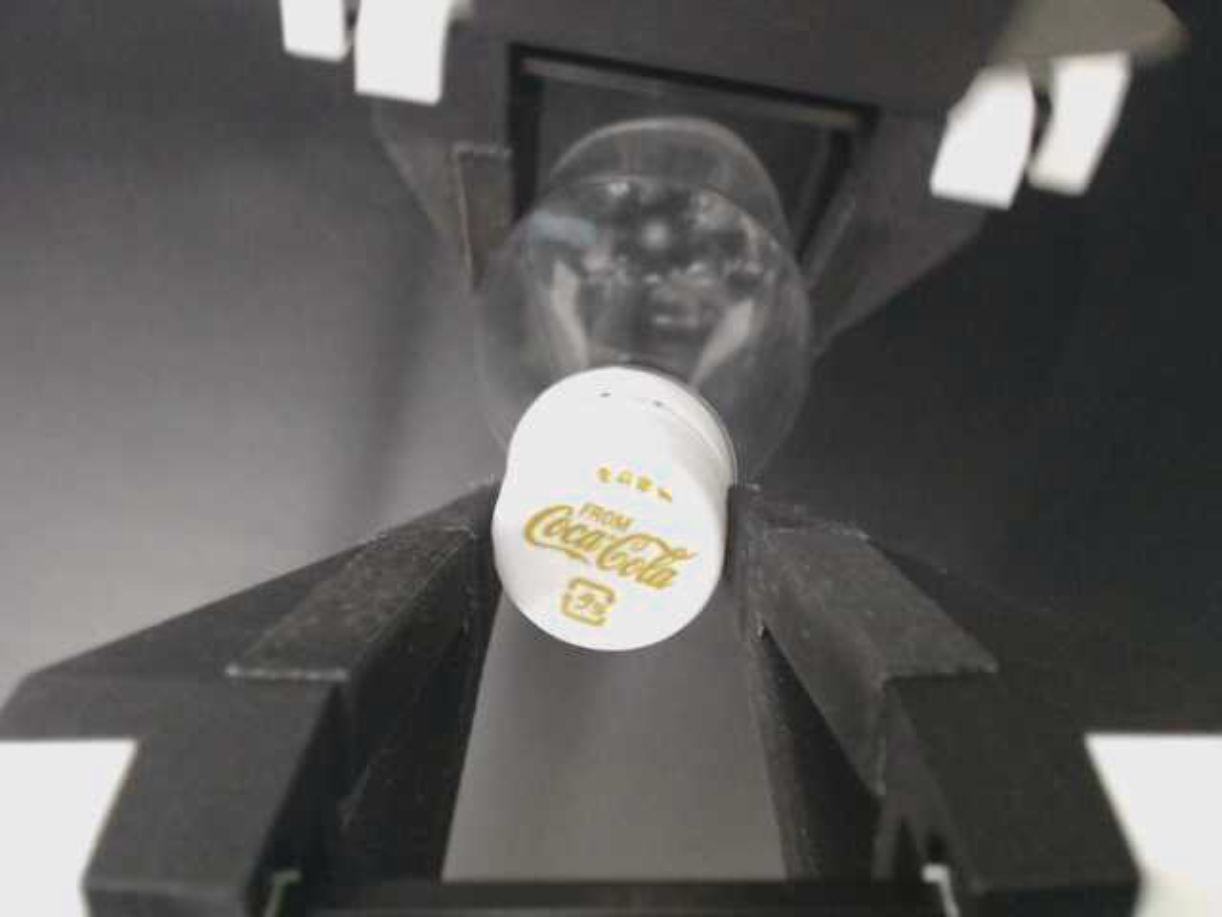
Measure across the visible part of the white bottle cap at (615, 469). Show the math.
Physical size ≈ 3.9 cm
Edge pixels: (596, 650), (627, 367)
Apparent size = sqrt((627 - 596)^2 + (650 - 367)^2) = 285 px
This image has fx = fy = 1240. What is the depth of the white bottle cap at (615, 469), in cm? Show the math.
Distance = focal length * physical size / apparent size = 1240 * 3.9 / 285 = 17.0 cm
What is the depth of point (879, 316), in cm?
35.6
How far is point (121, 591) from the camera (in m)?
0.409
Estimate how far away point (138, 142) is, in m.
0.352
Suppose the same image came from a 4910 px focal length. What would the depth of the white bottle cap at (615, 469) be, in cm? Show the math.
Distance = focal length * physical size / apparent size = 4910 * 3.9 / 285 = 67.2 cm
